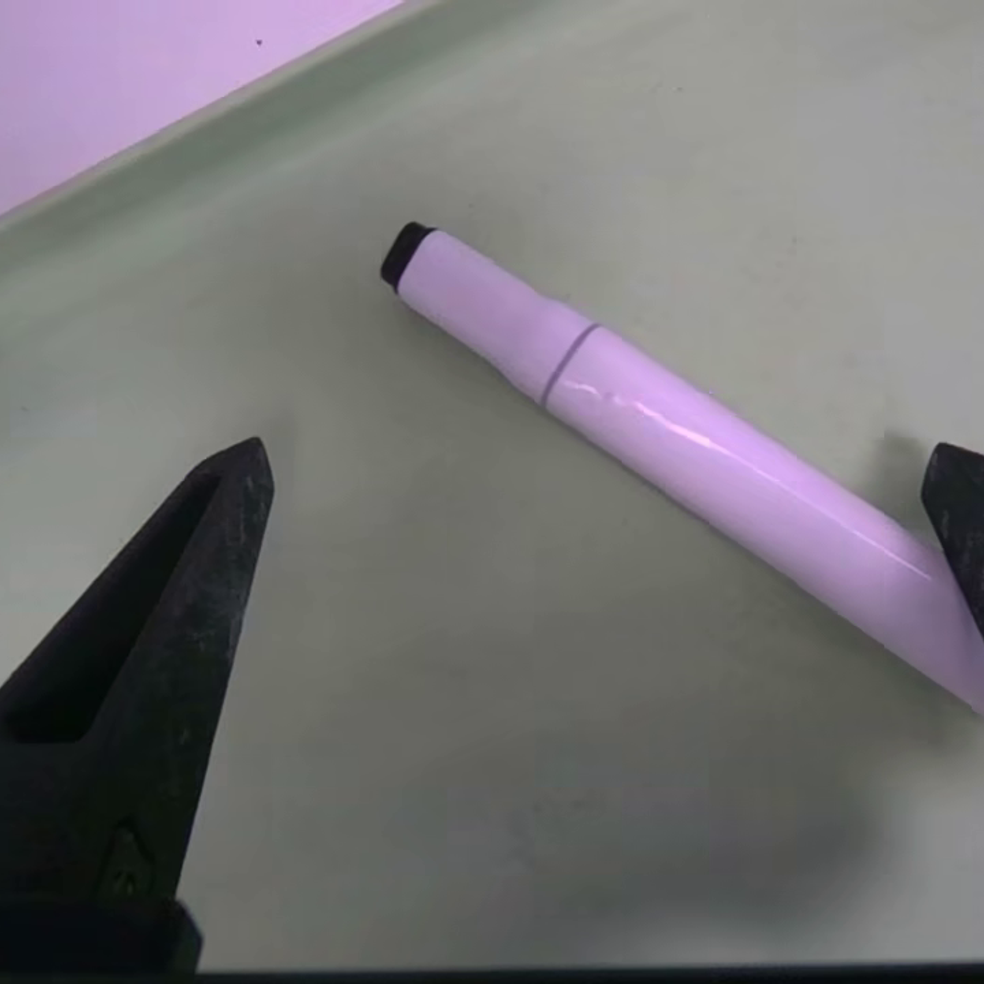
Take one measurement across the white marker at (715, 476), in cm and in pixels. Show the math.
Actual size: about 1.6 cm
Edges: (691, 511), (751, 425)
Size in pixels = sqrt((751 - 691)^2 + (511 - 425)^2) = 105 px
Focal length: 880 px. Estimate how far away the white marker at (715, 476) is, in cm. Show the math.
Depth = focal length * actual size / size in pixels = 880 * 1.6 / 105 = 13.4 cm
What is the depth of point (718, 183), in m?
0.145
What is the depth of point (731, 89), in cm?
14.6
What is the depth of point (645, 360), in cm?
13.2
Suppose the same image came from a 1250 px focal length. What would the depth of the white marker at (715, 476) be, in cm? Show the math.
Depth = focal length * actual size / size in pixels = 1250 * 1.6 / 105 = 19.0 cm
